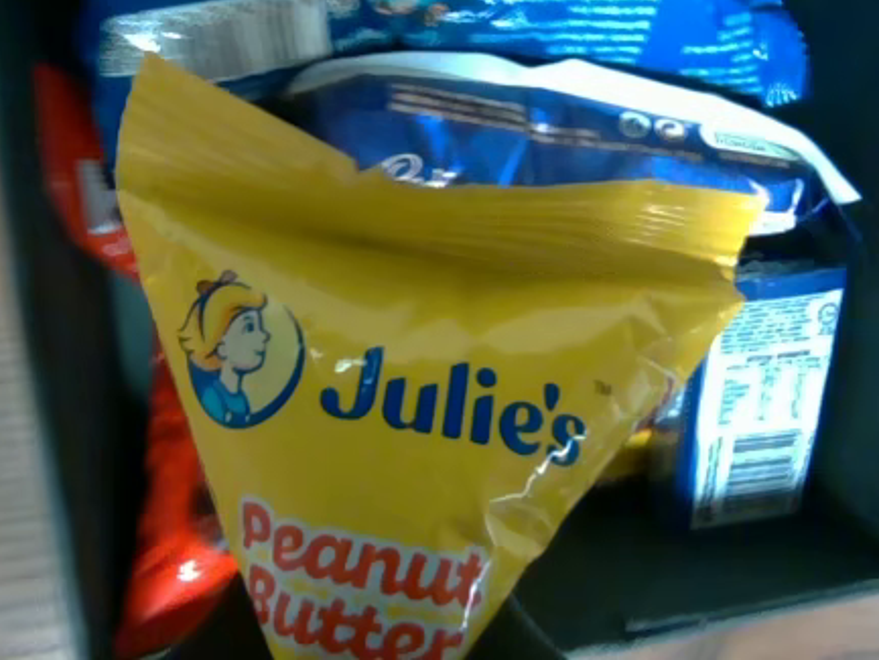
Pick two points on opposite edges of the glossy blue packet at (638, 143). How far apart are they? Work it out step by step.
Physical size: about 13.0 cm
Edges: (288, 91), (838, 173)
Size in the image = sqrt((838 - 288)^2 + (173 - 91)^2) = 556 px
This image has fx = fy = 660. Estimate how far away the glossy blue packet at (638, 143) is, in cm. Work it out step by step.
Depth = focal length * physical size / size in the image = 660 * 13.0 / 556 = 15.4 cm
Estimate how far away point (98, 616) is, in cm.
14.0
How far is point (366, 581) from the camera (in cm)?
6.4
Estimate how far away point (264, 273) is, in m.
0.073
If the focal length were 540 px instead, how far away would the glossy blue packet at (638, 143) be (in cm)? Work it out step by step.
Depth = focal length * physical size / size in the image = 540 * 13.0 / 556 = 12.6 cm
